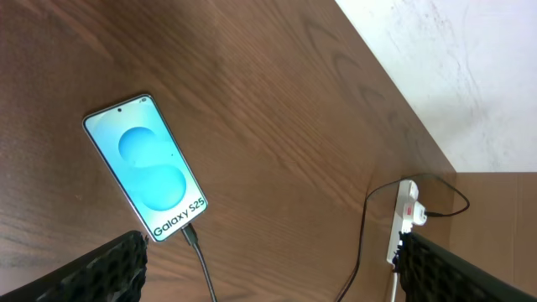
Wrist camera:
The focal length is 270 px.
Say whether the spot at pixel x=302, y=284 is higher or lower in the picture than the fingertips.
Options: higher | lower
lower
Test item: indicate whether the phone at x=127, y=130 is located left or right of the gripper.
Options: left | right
left
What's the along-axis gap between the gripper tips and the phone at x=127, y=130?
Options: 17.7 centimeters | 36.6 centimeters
17.7 centimeters
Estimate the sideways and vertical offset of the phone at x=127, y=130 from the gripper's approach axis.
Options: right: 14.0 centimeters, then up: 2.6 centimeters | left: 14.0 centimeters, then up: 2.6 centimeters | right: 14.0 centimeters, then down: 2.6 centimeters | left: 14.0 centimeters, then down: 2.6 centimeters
left: 14.0 centimeters, then down: 2.6 centimeters
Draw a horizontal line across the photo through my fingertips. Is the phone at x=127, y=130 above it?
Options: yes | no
yes
